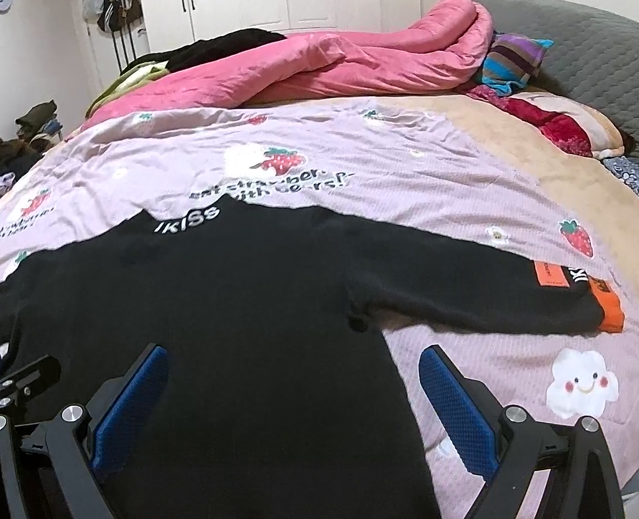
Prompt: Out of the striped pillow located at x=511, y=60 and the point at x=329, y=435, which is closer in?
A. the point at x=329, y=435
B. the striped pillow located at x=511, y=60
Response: A

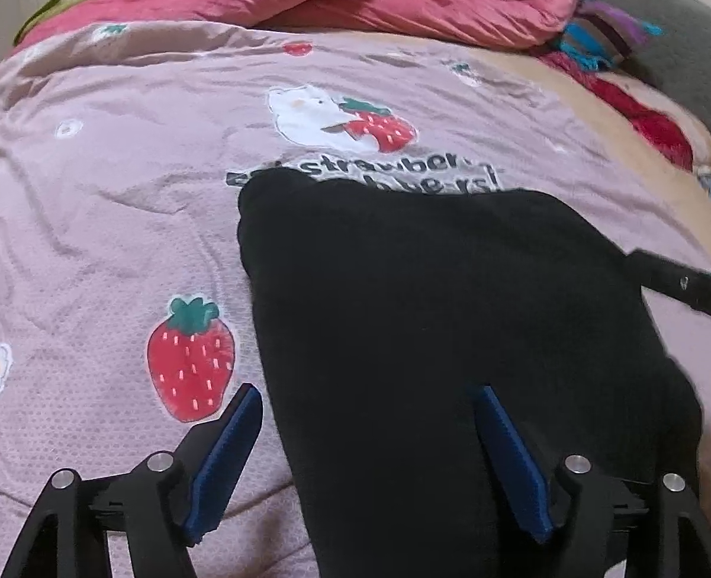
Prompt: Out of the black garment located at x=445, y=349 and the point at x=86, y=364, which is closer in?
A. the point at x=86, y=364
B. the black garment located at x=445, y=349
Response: B

